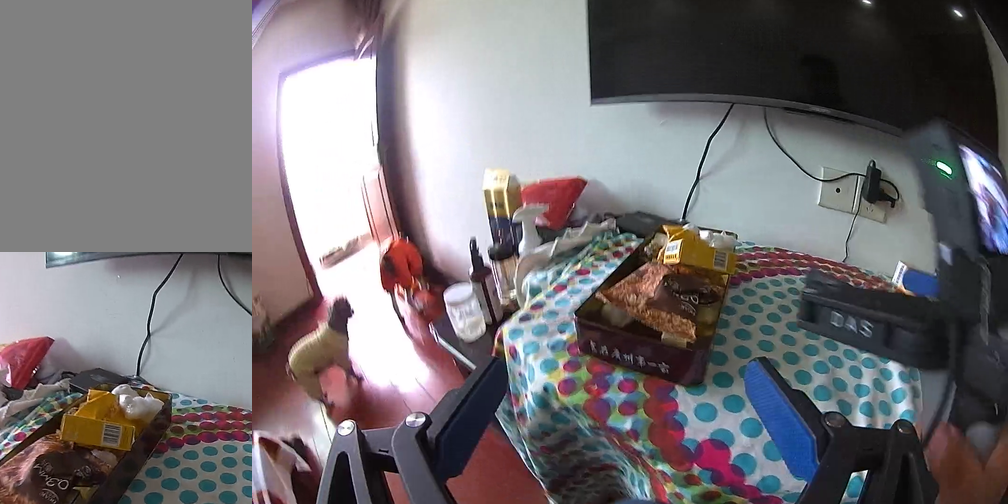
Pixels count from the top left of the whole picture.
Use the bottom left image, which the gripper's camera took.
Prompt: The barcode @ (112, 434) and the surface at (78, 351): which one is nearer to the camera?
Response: Should be the barcode @ (112, 434).

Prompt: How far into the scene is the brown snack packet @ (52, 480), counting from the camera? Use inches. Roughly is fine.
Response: Its depth is about 10 in.

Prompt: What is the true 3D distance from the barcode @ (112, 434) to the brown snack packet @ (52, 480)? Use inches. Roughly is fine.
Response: That's roughly 4 in.

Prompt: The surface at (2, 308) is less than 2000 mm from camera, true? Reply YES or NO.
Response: YES

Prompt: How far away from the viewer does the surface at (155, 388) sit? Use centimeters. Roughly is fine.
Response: About 61 cm from the camera.

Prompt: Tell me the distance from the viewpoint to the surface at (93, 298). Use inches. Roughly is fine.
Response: I'd estimate 25 in.

